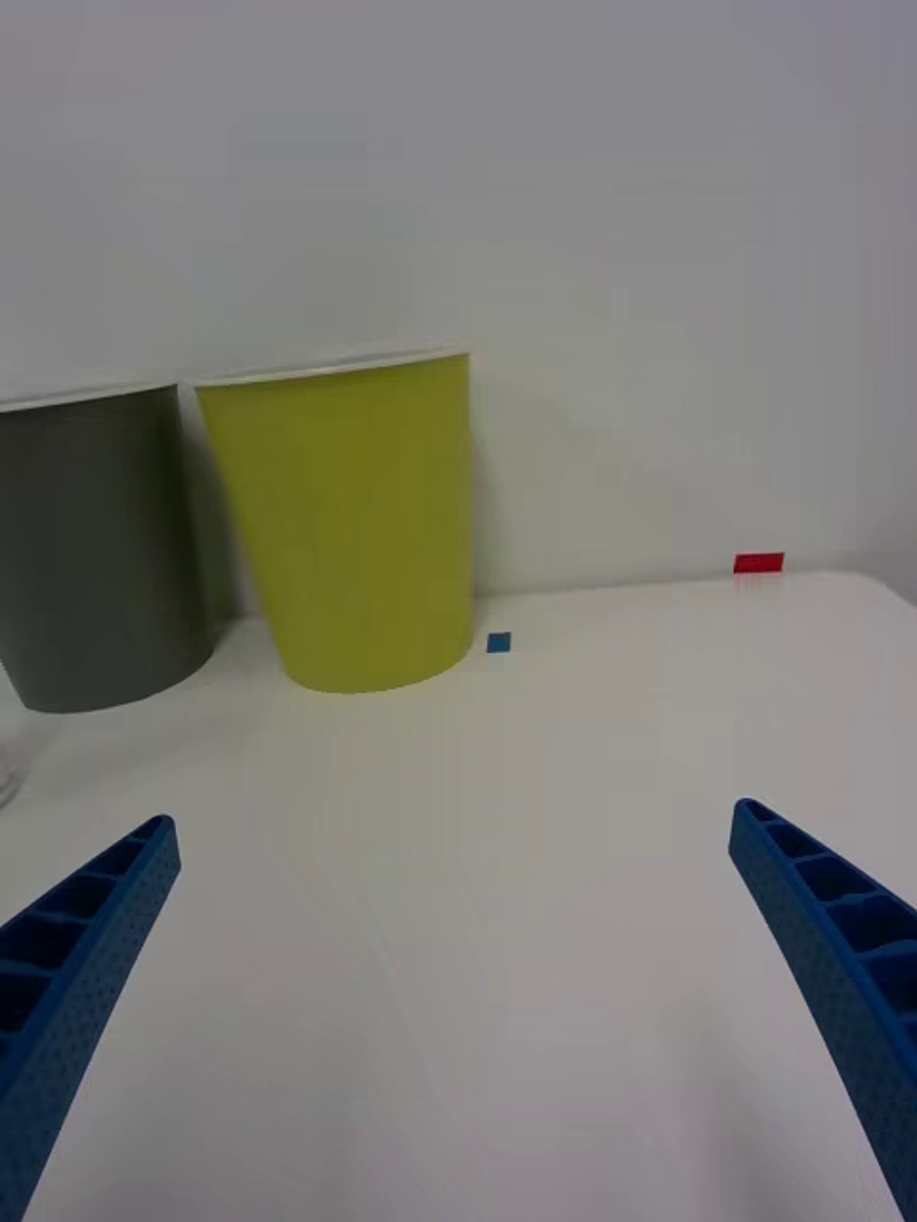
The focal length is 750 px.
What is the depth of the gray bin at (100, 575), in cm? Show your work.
Physical span ≈ 23.0 cm
Edges: (69, 395), (114, 704)
Span in the image = √((114 − 69)² + (704 − 395)²) = 312 px
Distance = focal length × physical span ÷ span in the image = 750 × 23.0 ÷ 312 = 55.3 cm
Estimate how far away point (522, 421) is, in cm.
64.2
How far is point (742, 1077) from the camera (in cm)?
25.5
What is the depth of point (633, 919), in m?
0.326
